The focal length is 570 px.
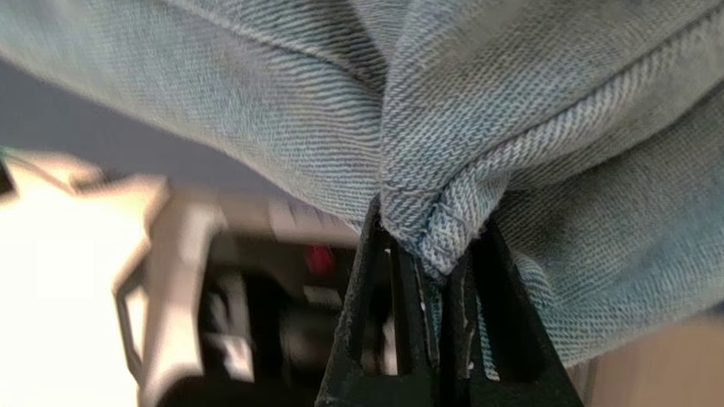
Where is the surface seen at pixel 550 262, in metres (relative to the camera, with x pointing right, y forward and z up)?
(0.043, 0.126, -0.013)

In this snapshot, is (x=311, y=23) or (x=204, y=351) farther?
(x=204, y=351)

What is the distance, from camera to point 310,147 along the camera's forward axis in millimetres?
141

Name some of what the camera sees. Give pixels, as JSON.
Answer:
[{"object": "garment", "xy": [514, 82]}]

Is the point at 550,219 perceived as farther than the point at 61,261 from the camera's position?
No

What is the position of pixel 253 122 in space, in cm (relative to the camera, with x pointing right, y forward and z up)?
(-2.8, 14.9, 2.1)

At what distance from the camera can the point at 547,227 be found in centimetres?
12.6

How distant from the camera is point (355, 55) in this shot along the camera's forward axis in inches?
5.04

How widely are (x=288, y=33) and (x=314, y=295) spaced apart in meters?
0.551

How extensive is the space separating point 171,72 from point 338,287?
51.5 cm

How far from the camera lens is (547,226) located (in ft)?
0.412

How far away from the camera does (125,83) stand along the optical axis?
0.166m

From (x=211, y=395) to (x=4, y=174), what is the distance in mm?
777

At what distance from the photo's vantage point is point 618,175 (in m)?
0.122

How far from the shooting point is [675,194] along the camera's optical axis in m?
0.123

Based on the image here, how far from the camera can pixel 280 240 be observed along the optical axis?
63.4 cm

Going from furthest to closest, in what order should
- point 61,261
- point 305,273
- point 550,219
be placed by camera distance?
point 61,261, point 305,273, point 550,219
